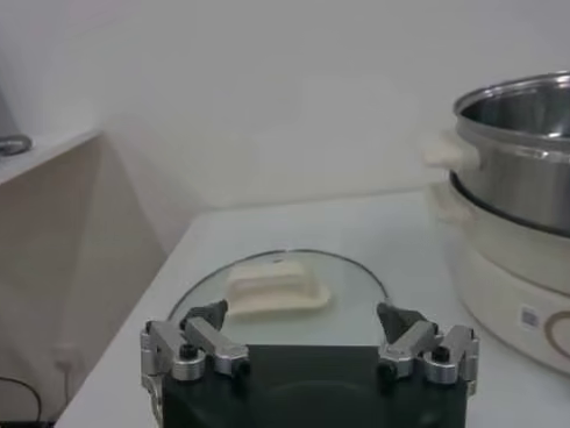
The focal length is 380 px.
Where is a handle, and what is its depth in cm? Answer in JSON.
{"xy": [448, 154], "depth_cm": 33.2}
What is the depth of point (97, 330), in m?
1.019
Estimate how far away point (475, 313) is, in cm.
40.7
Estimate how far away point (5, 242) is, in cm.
91.5
